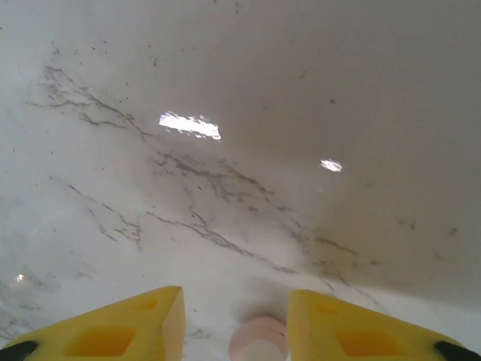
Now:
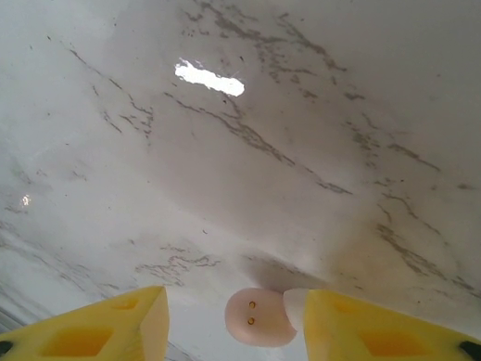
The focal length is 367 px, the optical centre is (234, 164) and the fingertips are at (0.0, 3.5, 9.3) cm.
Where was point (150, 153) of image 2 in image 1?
[141, 255]
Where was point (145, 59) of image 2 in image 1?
[129, 190]
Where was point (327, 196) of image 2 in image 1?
[282, 276]
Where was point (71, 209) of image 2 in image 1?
[79, 302]
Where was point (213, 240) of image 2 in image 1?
[203, 316]
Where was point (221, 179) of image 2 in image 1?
[200, 270]
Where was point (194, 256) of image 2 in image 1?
[190, 331]
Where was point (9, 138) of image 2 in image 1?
[20, 250]
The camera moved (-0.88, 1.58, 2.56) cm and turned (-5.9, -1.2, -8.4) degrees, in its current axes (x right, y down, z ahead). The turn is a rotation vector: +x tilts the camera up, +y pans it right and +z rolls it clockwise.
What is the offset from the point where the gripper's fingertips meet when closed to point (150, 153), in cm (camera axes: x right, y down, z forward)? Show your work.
In image 1: (141, 255)
Lens distortion: small
Corrected for the turn = (141, 255) rotated by (5.9, 1.2, 8.4) degrees = (141, 202)
Parallax in y = 202 − 153 = 49 px
Pixels from centre = 202 − 164 = 38 px
Depth = (focal length × move down − pixels from centre × move ahead) ÷ parallax = (367 × 1.58 − 38 × 2.56) ÷ 49 = (579.86 − 97.28) ÷ 49 = 482.58 ÷ 49 = 9.8 cm
Right of the camera = (x − centre x) × depth ÷ focal length = (150 − 234) × 9.8 ÷ 367 = -2.2 cm
Down from the camera = (y − centre y) × depth ÷ focal length = (153 − 164) × 9.8 ÷ 367 = -0.3 cm
From the fingertips = (right, down, depth) − fingertips = (-2.2, -0.3, 9.8) − (0.0, 3.5, 9.3) = (-2.2, -3.8, 0.5) cm
Between the fingers? no
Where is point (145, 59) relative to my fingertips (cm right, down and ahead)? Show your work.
In image 1: (129, 190)
Lens distortion: small
Corrected for the turn = (129, 190) rotated by (5.9, 1.2, 8.4) degrees = (137, 137)
Parallax in y = 137 − 59 = 78 px
Pixels from centre = 137 − 164 = -27 px
Depth = (focal length × move down − pixels from centre × move ahead) ÷ parallax = (367 × 1.58 − (-27) × 2.56) ÷ 78 = (579.86 − (-69.12)) ÷ 78 = 648.98 ÷ 78 = 8.3 cm
Right of the camera = (x − centre x) × depth ÷ focal length = (145 − 234) × 8.3 ÷ 367 = -2.0 cm
Down from the camera = (y − centre y) × depth ÷ focal length = (59 − 164) × 8.3 ÷ 367 = -2.4 cm
From the fingertips = (right, down, depth) − fingertips = (-2.0, -2.4, 8.3) − (0.0, 3.5, 9.3) = (-2.0, -5.9, -1.0) cm
Between the fingers? no
